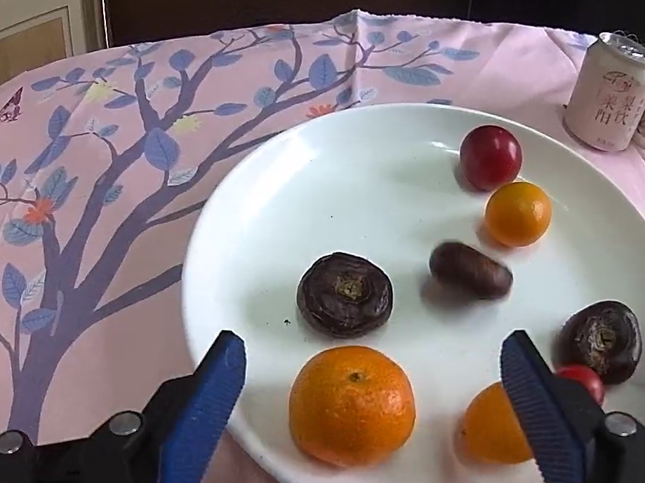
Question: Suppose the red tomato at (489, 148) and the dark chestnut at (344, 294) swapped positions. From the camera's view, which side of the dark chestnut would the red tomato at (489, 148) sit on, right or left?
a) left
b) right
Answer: a)

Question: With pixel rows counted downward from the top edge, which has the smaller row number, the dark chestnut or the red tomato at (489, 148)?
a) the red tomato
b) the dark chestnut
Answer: a)

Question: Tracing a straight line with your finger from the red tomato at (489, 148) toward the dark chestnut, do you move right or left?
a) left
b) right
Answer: a)

